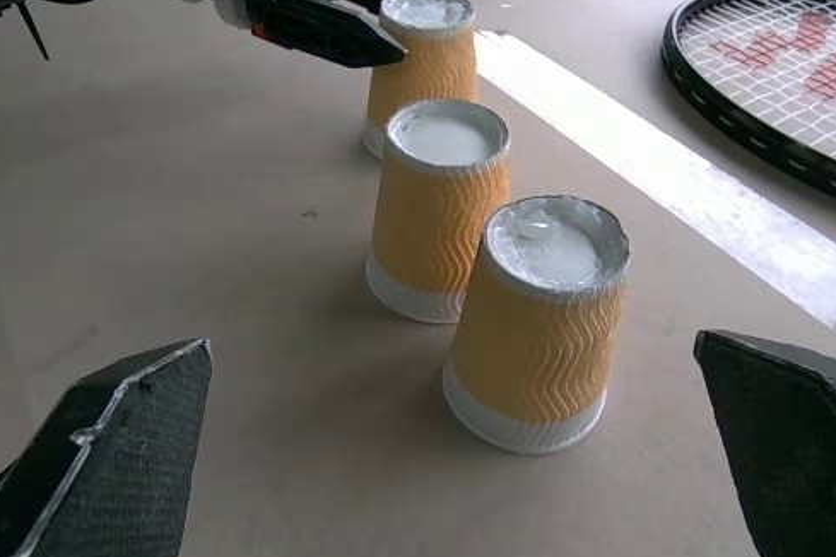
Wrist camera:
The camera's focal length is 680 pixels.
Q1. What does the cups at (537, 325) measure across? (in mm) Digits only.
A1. 58

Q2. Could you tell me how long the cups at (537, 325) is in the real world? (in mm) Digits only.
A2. 104

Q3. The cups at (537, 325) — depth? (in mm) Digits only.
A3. 240

